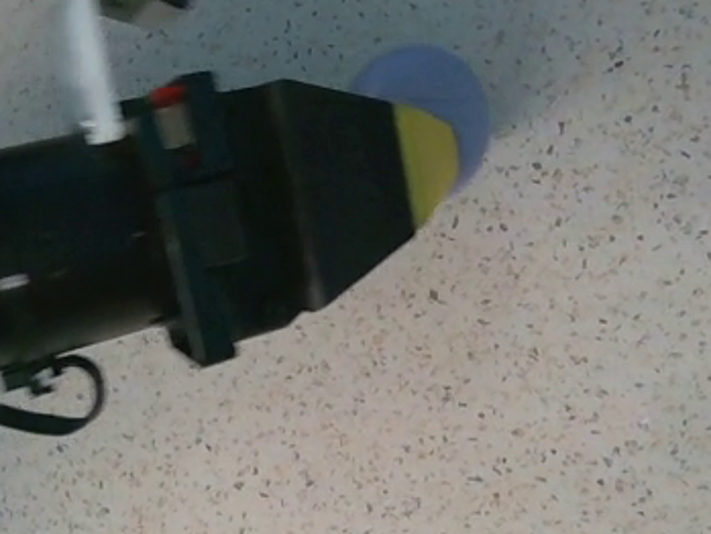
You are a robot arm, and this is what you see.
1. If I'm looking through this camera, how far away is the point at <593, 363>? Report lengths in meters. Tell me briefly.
The distance from the camera to the point at <593, 363> is 0.278 meters.
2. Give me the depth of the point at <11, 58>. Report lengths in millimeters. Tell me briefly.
Looking through the camera, the point at <11, 58> is about 409 millimeters away.
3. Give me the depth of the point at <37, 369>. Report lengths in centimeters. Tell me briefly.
The depth of the point at <37, 369> is 20.0 centimeters.
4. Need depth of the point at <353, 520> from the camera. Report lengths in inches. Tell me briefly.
The point at <353, 520> appears at a camera distance of 11.8 inches.
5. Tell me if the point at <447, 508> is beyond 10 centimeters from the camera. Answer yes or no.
yes
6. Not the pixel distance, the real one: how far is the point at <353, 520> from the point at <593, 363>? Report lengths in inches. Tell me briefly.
The point at <353, 520> and the point at <593, 363> are 4.1 inches apart.
